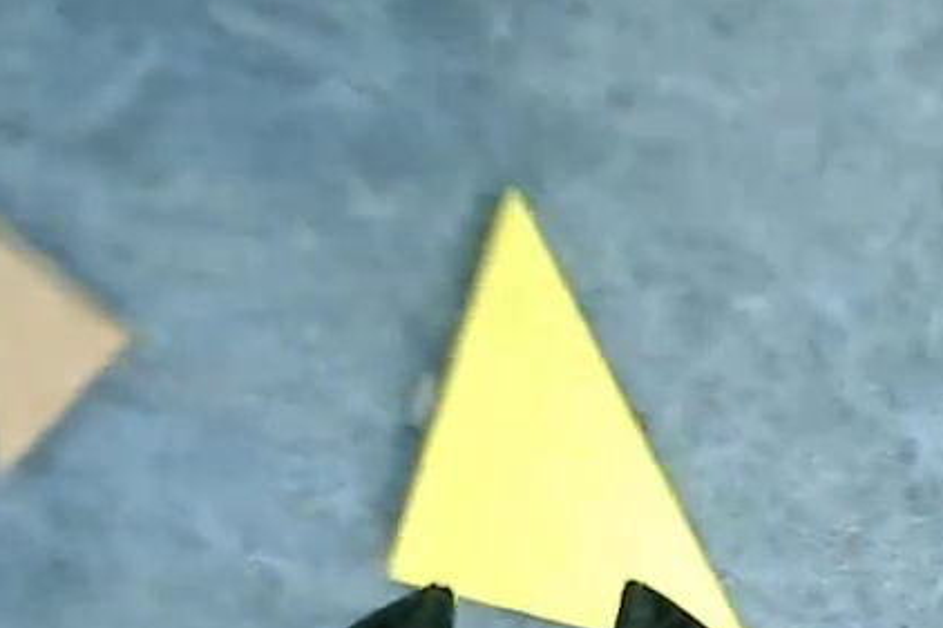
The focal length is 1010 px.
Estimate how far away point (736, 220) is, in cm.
15.9
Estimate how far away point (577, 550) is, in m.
0.174
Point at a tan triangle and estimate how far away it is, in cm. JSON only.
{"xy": [14, 329], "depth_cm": 16.1}
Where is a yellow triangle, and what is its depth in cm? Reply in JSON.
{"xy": [539, 452], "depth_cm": 16.7}
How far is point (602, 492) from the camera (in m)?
0.169
